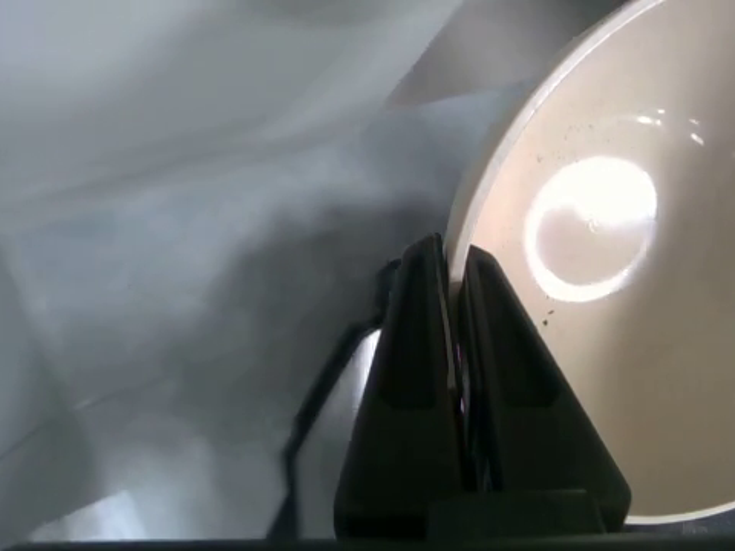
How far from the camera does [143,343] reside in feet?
2.23

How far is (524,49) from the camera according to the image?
1.953 ft

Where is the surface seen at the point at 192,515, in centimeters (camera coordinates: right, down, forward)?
(-24.4, 33.7, 71.7)

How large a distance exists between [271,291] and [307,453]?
26.5cm

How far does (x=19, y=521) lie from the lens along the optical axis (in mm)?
521

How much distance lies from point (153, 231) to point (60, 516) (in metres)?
0.34

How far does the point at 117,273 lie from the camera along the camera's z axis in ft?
2.16

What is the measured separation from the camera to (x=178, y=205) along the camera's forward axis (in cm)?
65.4

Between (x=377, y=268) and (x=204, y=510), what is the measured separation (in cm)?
41.9

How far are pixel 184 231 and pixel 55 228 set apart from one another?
0.14 metres

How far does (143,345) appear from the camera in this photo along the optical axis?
67.9cm

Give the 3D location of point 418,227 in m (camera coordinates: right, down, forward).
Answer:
(0.077, -0.070, 0.734)

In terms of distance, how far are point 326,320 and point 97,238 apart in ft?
1.00

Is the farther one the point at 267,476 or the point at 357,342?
the point at 267,476

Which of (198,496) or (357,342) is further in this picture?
(198,496)

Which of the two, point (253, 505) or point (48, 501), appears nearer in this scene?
point (48, 501)

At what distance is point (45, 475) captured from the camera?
1.919ft

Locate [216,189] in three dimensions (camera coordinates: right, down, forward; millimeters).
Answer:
(-194, -112, 670)

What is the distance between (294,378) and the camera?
724 millimetres

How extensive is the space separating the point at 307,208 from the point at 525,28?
35.9 centimetres

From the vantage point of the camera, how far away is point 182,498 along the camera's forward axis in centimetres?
71.1
